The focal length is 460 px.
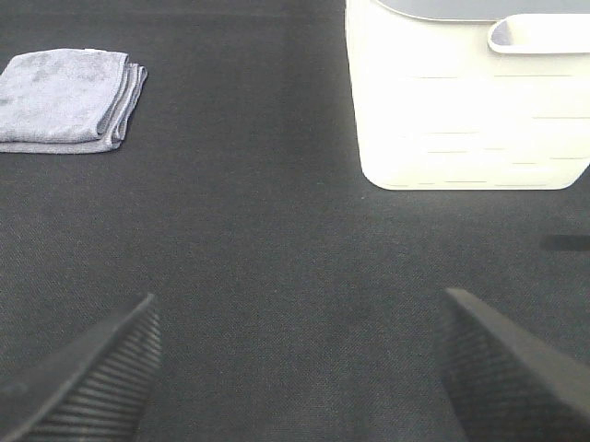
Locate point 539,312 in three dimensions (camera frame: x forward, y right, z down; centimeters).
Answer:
(38.5, 20.2, 8.9)

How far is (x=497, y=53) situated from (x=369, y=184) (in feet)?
0.58

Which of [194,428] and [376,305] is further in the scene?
[376,305]

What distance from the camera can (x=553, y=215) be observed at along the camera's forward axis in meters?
0.45

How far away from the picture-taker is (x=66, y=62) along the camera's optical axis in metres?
0.57

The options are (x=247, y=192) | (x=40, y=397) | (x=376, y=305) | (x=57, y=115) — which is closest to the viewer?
(x=40, y=397)

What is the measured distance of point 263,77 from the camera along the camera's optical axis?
58.5 centimetres

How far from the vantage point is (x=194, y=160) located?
1.620 ft

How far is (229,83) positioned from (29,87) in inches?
9.04

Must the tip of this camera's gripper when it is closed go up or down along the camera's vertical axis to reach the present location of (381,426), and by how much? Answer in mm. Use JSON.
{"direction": "down", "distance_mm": 126}

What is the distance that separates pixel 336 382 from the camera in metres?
0.35

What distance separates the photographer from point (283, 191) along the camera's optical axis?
466 mm

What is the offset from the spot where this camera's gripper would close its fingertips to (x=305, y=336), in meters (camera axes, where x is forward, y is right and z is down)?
(0.251, 0.008, 0.074)

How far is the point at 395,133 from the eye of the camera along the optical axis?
40.5 cm

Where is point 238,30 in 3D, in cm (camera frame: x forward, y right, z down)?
(65.0, -8.0, -24.5)

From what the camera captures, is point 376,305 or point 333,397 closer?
point 333,397

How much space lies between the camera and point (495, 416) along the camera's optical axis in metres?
0.09

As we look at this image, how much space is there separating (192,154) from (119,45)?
24.0cm

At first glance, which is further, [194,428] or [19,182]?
[19,182]

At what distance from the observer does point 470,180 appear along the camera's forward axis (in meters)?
0.45

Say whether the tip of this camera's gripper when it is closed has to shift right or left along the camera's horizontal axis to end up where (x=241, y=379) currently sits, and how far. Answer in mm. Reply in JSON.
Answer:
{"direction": "left", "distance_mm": 41}

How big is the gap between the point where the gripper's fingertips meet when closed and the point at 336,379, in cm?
25.3

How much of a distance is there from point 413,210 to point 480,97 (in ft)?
0.42

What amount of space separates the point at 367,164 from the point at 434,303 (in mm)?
152

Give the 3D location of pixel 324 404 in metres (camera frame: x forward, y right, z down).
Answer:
(0.339, 0.022, 0.146)

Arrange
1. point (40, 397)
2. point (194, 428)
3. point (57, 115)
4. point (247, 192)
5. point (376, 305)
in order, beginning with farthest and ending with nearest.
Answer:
point (57, 115), point (247, 192), point (376, 305), point (194, 428), point (40, 397)

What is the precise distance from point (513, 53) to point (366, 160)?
0.17 m
